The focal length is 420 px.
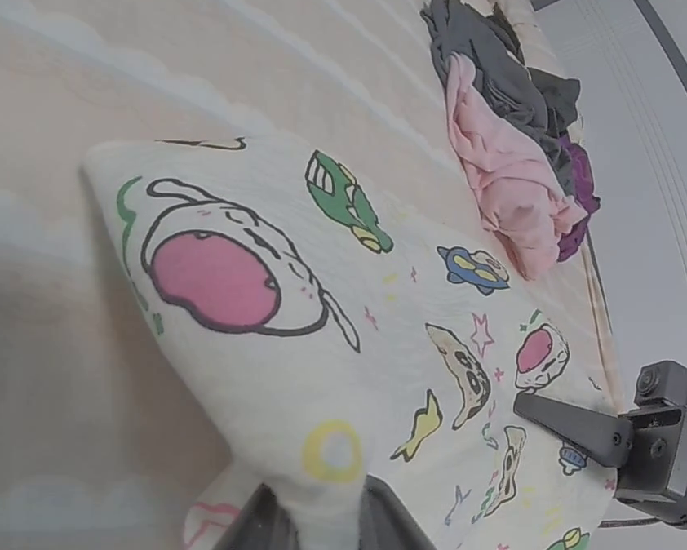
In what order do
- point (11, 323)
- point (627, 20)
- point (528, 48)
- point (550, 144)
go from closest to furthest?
point (11, 323)
point (550, 144)
point (528, 48)
point (627, 20)

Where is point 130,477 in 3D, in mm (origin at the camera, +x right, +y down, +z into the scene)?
(-63, 61, 110)

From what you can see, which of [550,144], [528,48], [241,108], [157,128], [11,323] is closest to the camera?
[11,323]

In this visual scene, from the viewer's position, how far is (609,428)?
0.697ft

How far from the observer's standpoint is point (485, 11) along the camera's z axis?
0.806m

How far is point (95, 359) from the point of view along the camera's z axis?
11.2 cm

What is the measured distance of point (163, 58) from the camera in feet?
0.505

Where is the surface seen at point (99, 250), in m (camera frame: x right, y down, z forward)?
(-0.076, -0.007, 0.120)

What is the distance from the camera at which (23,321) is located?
0.098m

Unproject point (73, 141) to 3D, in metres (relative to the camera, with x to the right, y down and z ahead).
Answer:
(-0.088, -0.043, 0.119)

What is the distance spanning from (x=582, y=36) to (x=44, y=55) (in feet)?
4.942

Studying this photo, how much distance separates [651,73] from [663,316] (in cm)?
68.7

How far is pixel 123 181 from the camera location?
96 mm

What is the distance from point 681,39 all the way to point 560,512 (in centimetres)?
140.5

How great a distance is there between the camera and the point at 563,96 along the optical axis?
59.6 centimetres

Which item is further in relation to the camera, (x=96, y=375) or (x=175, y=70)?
(x=175, y=70)

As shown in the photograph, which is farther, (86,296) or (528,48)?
(528,48)

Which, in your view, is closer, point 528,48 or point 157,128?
point 157,128

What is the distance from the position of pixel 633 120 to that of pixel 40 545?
1.369 meters

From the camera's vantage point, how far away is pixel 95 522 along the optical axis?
98mm

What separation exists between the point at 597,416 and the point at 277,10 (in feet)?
0.987

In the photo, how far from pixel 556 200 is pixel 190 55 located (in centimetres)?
40.8

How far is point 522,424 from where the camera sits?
214mm
